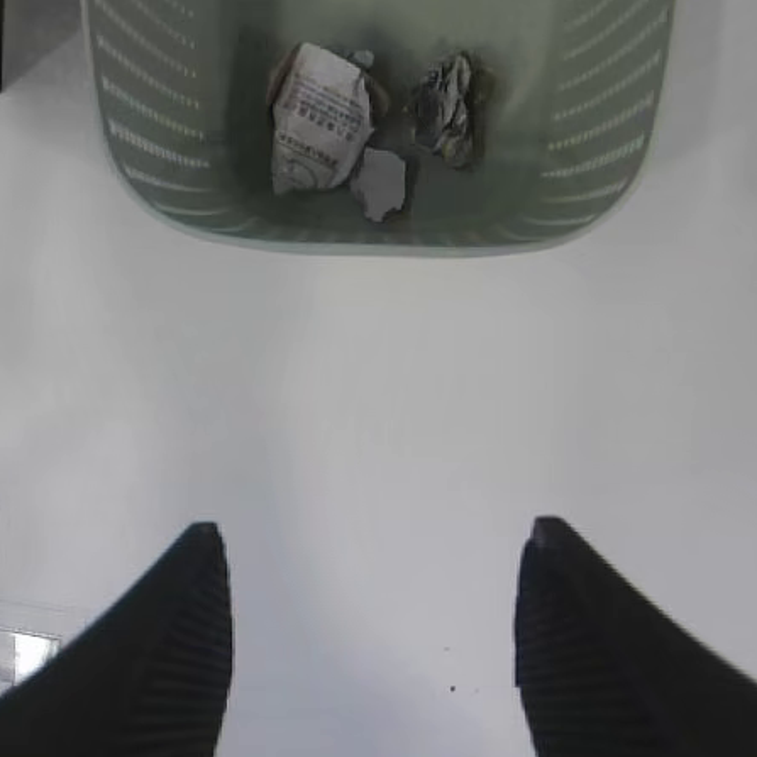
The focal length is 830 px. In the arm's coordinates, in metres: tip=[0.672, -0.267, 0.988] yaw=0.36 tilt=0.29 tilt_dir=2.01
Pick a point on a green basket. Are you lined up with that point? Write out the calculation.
Green basket: at (183, 63)
Going straight down, the gripper lands at: (372, 368)
Gap right in the image: about -0.064 m
Gap up in the image: about 0.108 m
Image right, in the arm's axes = (cos(yaw), sin(yaw)) = (cos(0.36), sin(0.36)) = (0.936, 0.352)
Image up, in the arm's axes = (-sin(yaw), cos(yaw)) = (-0.352, 0.936)
Move = gap right * image right + gap up * image up = -0.064 * (0.936, 0.352) + 0.108 * (-0.352, 0.936) = (-0.098, 0.079) m
New position = tip + move = (0.672, -0.267) + (-0.098, 0.079) = (0.574, -0.188) m
Length of the move = sqrt((-0.098)^2 + 0.079^2) = 0.126 m
Lined up (within 0.02 m)? 0.126 >= 0.02, so no
